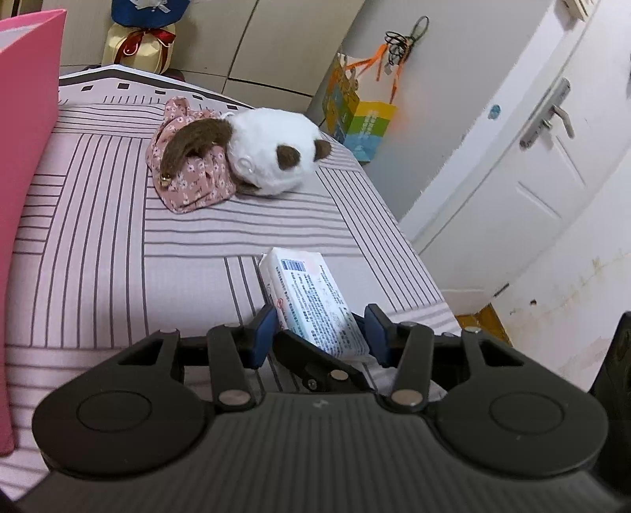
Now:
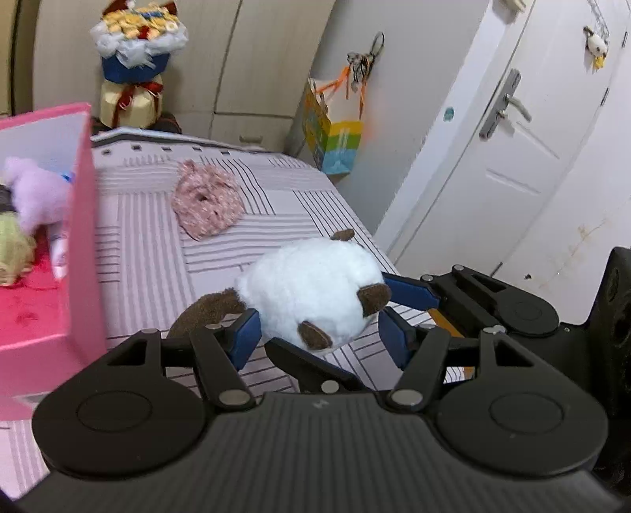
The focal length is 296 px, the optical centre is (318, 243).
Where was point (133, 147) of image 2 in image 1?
[120, 85]
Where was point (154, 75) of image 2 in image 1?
[167, 23]
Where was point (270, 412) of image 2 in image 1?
on the gripper
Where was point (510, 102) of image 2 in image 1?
[556, 112]
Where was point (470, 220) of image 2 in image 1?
[489, 234]
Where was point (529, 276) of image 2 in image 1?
[534, 302]
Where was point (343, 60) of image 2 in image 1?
[379, 39]
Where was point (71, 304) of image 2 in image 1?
out of view
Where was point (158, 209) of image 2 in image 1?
[126, 159]
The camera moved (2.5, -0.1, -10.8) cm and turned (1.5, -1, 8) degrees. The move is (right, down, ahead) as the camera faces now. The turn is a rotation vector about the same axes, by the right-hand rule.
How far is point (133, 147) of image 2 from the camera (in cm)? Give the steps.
In image 1: (120, 85)
Lens distortion: too large to triangulate
Depth by eye ≈ 39.2 cm
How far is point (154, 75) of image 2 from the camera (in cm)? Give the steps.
In image 1: (167, 23)
Lens distortion: too large to triangulate
Depth by eye ≈ 58.6 cm
